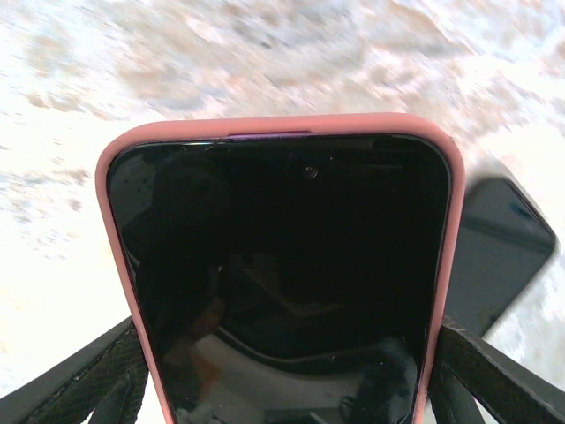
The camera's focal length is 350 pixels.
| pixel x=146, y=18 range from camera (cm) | 14.7 |
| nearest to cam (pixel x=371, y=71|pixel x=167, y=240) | pixel x=167, y=240 |
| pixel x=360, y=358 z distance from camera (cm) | 8.5 |
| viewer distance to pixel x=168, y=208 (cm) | 7.2 |
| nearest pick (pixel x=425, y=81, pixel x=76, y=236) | pixel x=76, y=236 |
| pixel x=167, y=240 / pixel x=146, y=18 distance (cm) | 12.0 |
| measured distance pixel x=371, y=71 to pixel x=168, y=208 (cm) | 14.3 |
